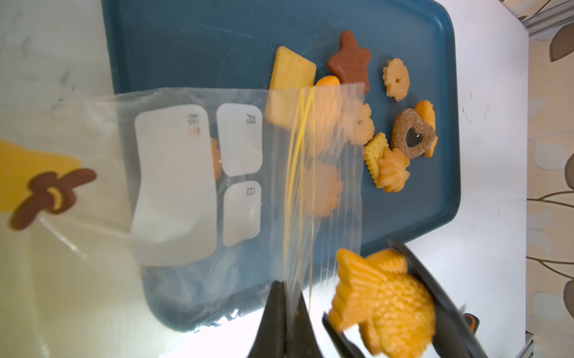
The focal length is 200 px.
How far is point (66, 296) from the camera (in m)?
0.106
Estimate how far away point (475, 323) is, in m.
0.302
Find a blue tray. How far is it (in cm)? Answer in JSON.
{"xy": [178, 42], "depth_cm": 12.6}
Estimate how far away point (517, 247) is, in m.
0.440
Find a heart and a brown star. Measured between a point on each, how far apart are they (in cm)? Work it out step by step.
Heart: at (413, 133), depth ~ 21.3 cm
Brown star: at (347, 63), depth ~ 16.8 cm
Offset in the image plane ~ 9.5 cm
Depth offset = 21.3 - 16.8 = 4.5 cm
Straight-line distance = sqrt(offset in the image plane**2 + depth offset**2) = sqrt(9.5**2 + 4.5**2) = 10.5 cm
